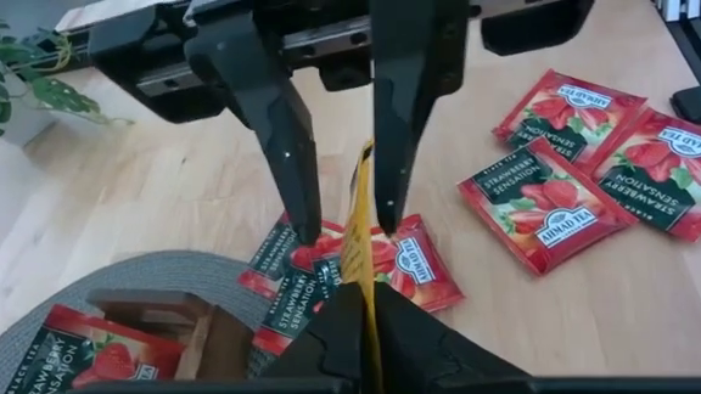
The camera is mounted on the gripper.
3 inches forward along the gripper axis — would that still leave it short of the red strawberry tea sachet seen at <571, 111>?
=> Yep
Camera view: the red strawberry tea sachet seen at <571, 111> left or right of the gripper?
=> Right, that's it.
